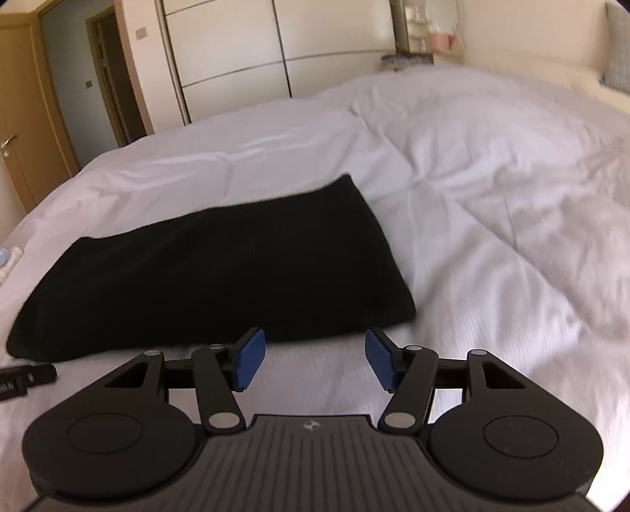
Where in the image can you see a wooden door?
(19, 129)

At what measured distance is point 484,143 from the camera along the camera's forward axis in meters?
0.400

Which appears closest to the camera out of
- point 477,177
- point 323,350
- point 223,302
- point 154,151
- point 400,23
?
point 323,350

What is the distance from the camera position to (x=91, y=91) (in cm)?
223.8

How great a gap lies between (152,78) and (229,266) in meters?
2.204

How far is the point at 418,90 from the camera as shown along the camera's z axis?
602 mm

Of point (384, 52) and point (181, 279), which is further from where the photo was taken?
point (384, 52)

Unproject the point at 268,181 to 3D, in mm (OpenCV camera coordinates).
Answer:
(-74, -121, 464)

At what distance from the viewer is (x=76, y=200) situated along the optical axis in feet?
1.776

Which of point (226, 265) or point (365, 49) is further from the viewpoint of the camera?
point (365, 49)

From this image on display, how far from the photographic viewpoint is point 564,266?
7.90 inches

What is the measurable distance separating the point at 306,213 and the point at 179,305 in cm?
15.6

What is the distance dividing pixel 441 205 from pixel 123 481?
1.148 ft

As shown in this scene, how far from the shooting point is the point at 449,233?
26.7cm

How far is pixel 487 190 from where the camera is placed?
351mm

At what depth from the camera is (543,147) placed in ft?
1.267

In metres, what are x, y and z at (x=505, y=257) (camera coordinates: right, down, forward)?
(0.169, 0.000, 0.223)

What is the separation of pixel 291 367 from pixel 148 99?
91.22 inches
